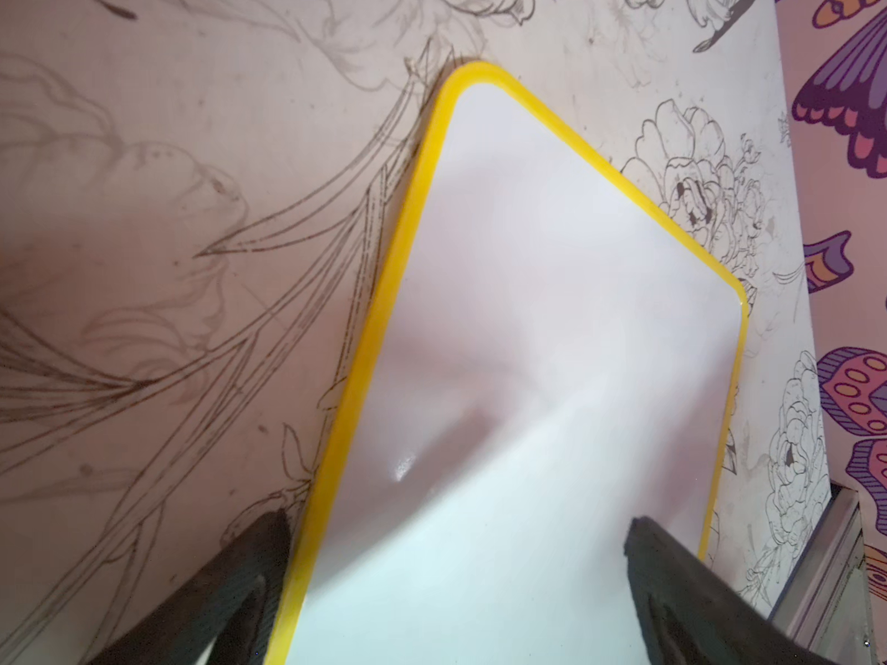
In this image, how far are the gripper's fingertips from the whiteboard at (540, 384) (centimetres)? around 5.8 cm
